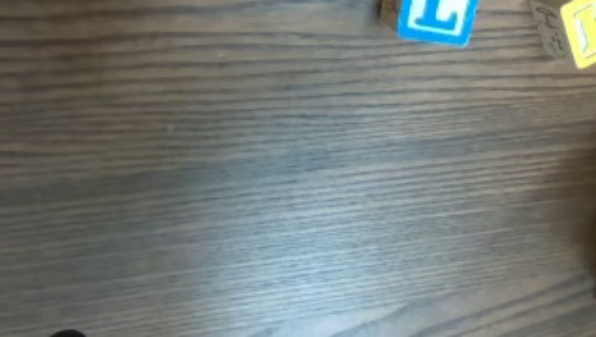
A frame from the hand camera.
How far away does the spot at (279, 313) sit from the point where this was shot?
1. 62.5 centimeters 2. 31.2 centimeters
2. 31.2 centimeters
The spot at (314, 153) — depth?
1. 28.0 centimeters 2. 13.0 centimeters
1. 28.0 centimeters
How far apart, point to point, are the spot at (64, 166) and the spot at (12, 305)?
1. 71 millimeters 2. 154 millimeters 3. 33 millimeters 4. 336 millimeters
1. 71 millimeters
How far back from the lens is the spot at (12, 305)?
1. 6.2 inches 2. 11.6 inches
2. 11.6 inches
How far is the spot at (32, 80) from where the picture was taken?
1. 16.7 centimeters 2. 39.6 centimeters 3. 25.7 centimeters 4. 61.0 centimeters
3. 25.7 centimeters
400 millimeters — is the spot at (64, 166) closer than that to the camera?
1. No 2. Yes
2. Yes
